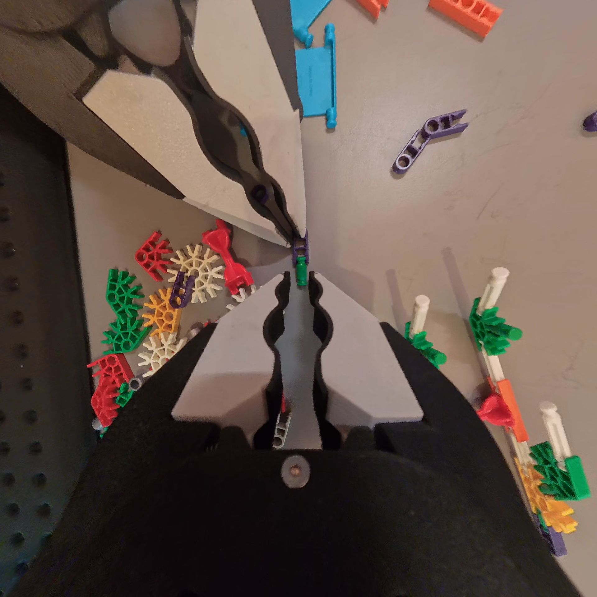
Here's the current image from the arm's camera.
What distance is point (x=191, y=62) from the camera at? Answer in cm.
8.3 cm
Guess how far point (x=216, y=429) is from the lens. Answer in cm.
6.1 cm
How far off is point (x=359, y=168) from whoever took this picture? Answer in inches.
6.1 in
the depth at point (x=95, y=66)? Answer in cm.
7.7 cm
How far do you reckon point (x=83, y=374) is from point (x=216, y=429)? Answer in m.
0.172 m
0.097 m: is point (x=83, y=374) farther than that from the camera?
Yes
